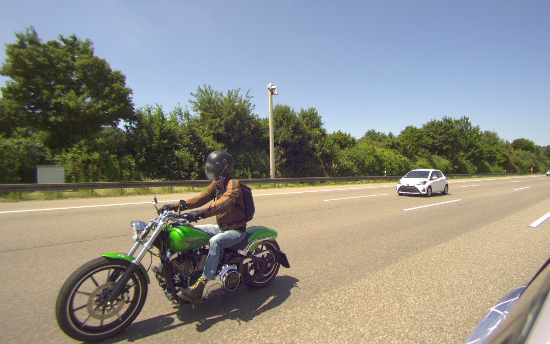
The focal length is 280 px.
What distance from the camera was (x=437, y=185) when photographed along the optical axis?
52.1 ft

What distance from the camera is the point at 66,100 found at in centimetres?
1887

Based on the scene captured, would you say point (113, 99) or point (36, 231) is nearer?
point (36, 231)

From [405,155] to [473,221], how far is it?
140 ft

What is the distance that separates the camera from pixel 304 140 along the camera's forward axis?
115ft

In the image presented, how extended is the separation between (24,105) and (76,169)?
261 inches

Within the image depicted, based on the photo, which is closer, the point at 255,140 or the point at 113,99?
the point at 113,99

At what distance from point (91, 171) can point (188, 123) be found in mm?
8133

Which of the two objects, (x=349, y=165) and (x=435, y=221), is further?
(x=349, y=165)

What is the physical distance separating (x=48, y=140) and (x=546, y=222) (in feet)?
88.9

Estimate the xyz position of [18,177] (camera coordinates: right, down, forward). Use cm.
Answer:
(-1584, 54, 1784)

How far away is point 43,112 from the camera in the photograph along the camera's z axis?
65.5 ft

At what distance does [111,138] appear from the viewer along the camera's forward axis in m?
20.4

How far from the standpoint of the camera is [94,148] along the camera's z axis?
65.6 ft

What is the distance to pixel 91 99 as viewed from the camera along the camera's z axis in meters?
19.4

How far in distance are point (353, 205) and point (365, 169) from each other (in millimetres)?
30005

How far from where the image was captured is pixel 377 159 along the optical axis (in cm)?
4124

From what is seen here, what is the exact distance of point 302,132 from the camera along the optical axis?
31.1 meters

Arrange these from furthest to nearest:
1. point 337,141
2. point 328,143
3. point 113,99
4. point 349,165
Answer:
point 337,141 → point 349,165 → point 328,143 → point 113,99

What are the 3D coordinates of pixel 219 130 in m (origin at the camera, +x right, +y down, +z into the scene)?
(-4.65, -3.31, 25.67)

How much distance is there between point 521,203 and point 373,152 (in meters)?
29.8

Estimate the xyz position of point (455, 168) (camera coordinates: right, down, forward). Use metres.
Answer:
(38.31, 0.00, 59.32)

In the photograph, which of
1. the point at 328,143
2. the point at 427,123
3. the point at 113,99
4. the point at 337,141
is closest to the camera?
the point at 113,99
